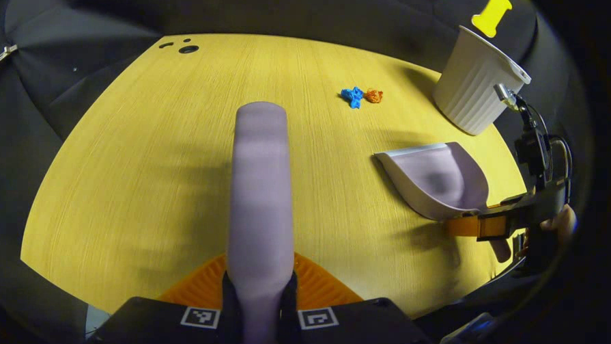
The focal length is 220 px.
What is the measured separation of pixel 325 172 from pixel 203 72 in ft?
1.125

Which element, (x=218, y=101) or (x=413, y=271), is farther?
(x=218, y=101)

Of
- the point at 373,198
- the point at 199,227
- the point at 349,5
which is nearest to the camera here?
the point at 199,227

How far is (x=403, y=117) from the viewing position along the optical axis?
410mm

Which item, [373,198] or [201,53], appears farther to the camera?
[201,53]

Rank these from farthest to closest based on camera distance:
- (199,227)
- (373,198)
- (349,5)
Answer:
(349,5) → (373,198) → (199,227)

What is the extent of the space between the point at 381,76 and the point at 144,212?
1.945 feet

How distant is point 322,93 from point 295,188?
23.5 centimetres

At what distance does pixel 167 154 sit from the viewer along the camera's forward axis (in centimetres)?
26.0

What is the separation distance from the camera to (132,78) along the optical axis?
1.096 ft

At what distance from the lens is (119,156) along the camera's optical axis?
0.236 m

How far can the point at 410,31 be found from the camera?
0.468 m

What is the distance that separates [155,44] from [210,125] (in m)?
0.467

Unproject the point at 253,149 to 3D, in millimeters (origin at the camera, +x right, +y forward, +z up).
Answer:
(-31, 127, 15)

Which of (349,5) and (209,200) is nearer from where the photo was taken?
(209,200)

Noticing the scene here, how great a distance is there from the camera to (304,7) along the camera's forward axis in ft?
1.371

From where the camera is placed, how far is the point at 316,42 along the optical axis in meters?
0.547

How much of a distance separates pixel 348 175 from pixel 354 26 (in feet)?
1.652

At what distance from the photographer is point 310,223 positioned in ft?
0.832

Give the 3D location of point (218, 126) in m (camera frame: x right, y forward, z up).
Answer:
(-0.130, 0.305, 0.079)

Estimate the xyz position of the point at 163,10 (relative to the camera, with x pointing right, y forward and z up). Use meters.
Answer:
(-0.352, 0.337, 0.500)

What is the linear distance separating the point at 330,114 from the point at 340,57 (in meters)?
0.284

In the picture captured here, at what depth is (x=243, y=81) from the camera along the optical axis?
0.380 metres
